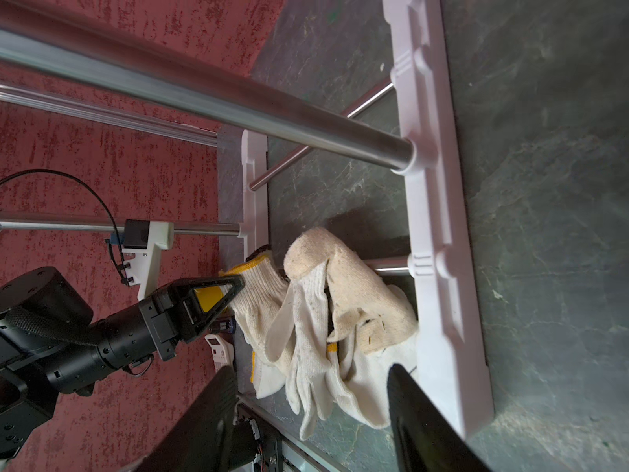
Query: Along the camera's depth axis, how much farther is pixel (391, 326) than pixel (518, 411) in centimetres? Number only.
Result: 6.2
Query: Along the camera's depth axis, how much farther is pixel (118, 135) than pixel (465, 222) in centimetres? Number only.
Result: 54.7
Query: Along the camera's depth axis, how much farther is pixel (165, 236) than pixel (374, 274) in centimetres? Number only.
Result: 5.9
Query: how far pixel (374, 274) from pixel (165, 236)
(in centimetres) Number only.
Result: 23.6
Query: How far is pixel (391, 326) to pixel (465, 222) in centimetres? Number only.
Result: 10.8
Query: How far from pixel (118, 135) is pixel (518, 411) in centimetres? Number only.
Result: 100.1
